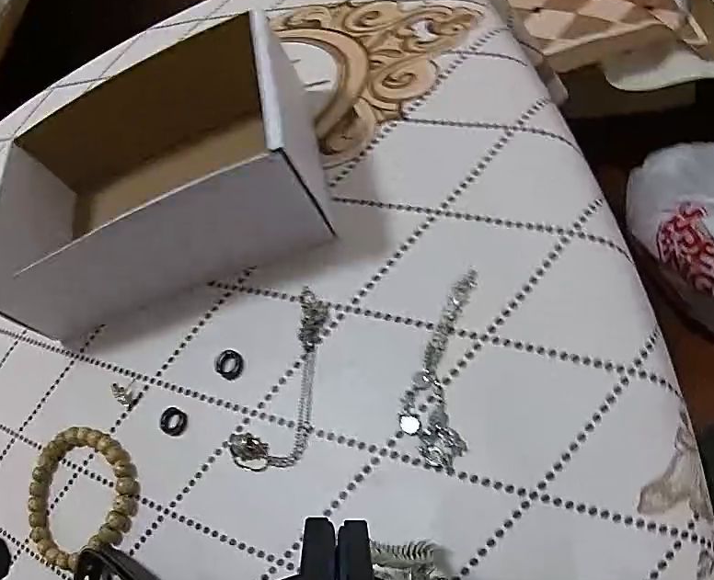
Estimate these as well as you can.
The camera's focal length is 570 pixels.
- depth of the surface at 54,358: 30.6 centimetres
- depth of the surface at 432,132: 29.3 centimetres
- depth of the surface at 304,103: 31.3 centimetres
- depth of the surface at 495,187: 26.6 centimetres
